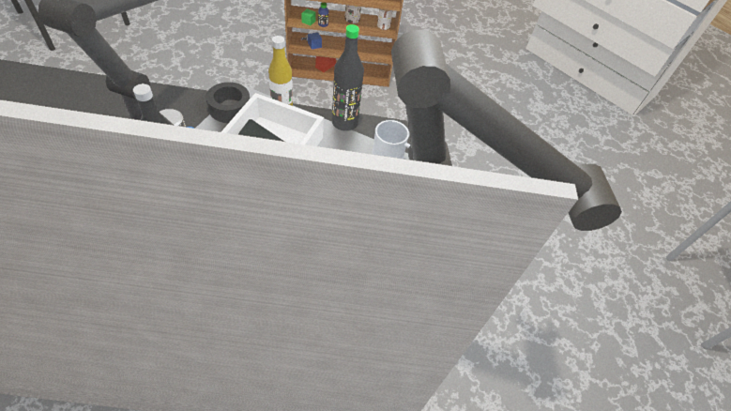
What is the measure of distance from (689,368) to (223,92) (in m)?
1.86

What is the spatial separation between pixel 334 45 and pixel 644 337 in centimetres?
188.2

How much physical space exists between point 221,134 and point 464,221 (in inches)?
10.90

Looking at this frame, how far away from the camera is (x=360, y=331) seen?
81.8cm

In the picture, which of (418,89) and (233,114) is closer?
(418,89)

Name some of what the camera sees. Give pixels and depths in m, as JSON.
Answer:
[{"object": "bottle", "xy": [280, 73], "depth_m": 1.231}, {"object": "mug", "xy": [392, 136], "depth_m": 1.287}]

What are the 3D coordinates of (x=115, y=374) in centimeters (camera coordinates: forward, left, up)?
(117.9, 60.3, -40.9)

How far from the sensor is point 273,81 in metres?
1.25

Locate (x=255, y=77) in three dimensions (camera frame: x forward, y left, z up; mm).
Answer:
(2416, 555, 648)

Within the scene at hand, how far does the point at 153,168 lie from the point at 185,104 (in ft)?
2.95

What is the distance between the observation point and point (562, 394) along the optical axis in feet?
5.27

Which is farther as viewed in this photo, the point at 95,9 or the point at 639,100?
the point at 639,100

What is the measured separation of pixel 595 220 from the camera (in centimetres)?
93.3

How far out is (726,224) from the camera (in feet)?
7.00

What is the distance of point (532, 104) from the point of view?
250.6 centimetres

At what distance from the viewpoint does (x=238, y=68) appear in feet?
8.01

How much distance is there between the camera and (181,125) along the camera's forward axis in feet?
3.75
